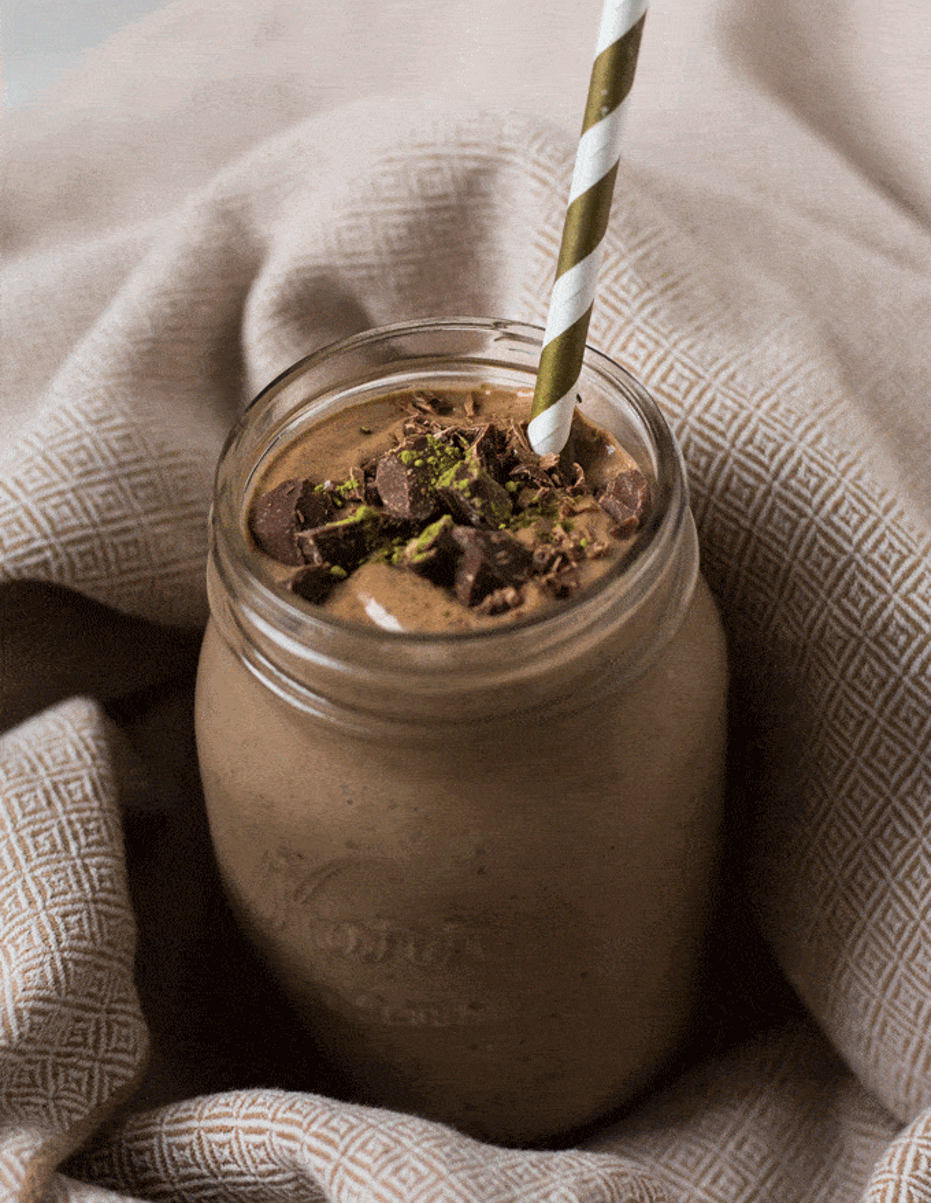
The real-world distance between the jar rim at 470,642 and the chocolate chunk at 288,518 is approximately 4.5 cm.
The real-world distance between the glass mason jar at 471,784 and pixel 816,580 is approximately 7.9 cm.
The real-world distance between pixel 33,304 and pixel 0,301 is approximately 0.7 cm.
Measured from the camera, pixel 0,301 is 43.7 cm away.
